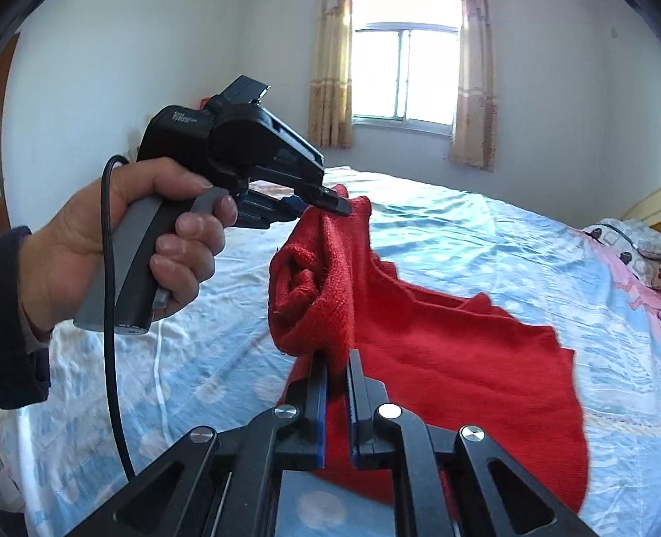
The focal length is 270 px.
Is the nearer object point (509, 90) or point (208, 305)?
point (208, 305)

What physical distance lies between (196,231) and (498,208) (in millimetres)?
1139

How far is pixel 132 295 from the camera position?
0.10m

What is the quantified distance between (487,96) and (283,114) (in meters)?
1.73

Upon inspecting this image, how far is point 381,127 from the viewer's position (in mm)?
1947

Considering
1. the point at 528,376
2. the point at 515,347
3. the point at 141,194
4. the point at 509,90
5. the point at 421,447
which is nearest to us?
the point at 421,447

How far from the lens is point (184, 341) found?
0.25 metres

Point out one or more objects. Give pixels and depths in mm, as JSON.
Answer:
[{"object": "blue dotted bed sheet", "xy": [485, 238], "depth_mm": 579}]

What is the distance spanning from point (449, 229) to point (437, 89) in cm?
178.1

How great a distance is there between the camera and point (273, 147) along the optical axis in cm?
14.4

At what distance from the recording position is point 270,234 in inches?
20.31

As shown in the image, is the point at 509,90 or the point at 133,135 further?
the point at 133,135

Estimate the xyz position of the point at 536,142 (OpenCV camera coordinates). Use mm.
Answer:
(1473, -943, 1411)

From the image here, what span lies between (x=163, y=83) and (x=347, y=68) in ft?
5.06

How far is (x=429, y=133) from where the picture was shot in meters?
1.80

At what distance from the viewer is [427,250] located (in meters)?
0.48

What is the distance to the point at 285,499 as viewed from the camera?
0.12m

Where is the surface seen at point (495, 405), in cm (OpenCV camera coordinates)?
(13.2, 10.7, 16.9)
